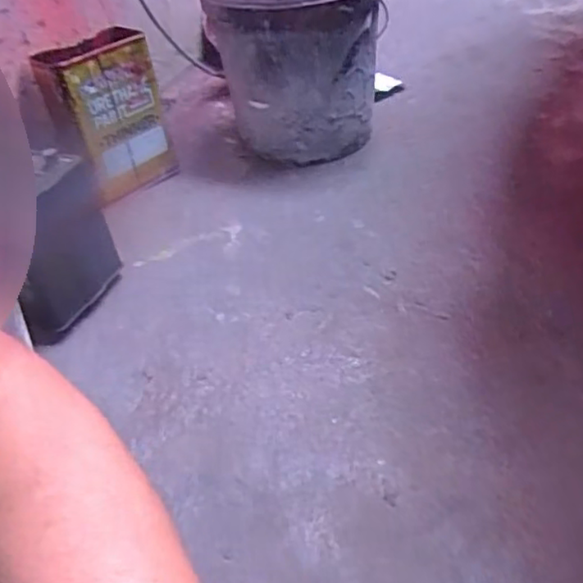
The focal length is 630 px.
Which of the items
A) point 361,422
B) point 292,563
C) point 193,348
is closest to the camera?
point 292,563

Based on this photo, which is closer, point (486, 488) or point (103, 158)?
point (486, 488)

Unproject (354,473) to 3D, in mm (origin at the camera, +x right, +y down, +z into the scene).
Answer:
(65, 185, 660)

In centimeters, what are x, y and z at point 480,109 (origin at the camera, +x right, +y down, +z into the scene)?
(39.1, -37.8, 126.1)

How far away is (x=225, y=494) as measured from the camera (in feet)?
2.153

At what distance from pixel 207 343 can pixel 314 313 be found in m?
0.145

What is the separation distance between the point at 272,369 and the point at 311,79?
1.711ft

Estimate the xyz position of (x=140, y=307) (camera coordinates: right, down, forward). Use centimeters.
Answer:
(-20.8, 2.0, 87.6)

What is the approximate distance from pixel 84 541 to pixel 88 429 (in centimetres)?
5.0

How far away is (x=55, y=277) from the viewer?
0.878 metres

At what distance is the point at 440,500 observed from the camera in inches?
24.68

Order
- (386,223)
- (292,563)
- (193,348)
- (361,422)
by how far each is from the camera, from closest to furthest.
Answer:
(292,563) → (361,422) → (193,348) → (386,223)

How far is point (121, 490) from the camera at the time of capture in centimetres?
29.5

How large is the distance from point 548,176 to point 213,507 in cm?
77.3

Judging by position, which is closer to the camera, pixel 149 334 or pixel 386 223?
pixel 149 334

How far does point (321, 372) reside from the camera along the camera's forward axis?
2.514 feet

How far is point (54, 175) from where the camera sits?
80.0 cm

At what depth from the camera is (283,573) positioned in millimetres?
595

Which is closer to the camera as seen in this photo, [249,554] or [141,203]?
[249,554]

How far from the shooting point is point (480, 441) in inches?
26.32

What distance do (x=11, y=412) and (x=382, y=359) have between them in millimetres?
536

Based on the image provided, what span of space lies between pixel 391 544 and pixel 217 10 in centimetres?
77.9

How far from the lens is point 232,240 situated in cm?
98.1
